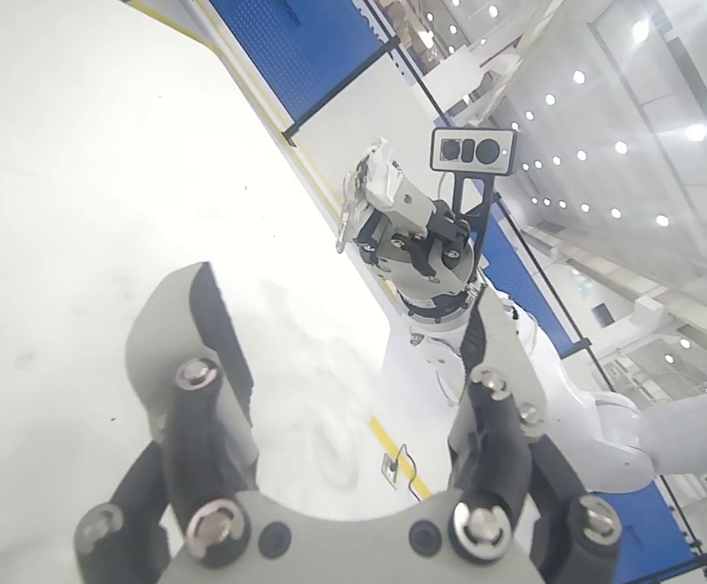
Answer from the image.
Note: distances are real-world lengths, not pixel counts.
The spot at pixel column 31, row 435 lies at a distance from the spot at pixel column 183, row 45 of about 58.8cm.
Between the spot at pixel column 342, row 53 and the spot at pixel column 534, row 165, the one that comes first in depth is the spot at pixel column 342, row 53.
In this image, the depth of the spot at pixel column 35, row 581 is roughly 12.8cm.
